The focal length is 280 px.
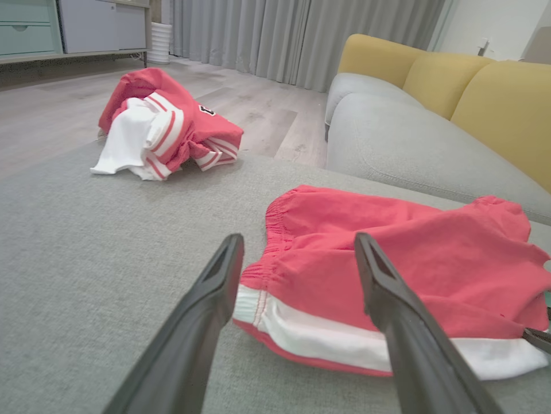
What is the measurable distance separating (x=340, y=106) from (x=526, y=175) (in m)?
0.87

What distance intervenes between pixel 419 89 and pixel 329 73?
161.3 centimetres

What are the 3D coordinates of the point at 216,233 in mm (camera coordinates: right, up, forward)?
(-52, -24, 256)

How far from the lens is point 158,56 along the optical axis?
2949 millimetres

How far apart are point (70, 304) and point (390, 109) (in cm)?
116.7

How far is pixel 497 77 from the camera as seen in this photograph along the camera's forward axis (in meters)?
1.16

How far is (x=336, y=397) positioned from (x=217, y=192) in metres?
0.23

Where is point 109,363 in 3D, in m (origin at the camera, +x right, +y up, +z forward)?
(-0.094, -0.089, 0.159)

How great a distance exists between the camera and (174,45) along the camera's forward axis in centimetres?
363.5

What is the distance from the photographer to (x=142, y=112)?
0.34 metres

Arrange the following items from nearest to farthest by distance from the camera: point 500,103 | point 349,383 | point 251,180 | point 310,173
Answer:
point 349,383, point 251,180, point 310,173, point 500,103

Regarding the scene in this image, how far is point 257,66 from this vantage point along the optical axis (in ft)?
11.69

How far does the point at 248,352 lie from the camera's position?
6.75 inches

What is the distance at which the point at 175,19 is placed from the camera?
11.475 feet

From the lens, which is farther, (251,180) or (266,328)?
(251,180)

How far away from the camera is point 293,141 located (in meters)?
1.71

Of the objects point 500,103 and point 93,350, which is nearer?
point 93,350
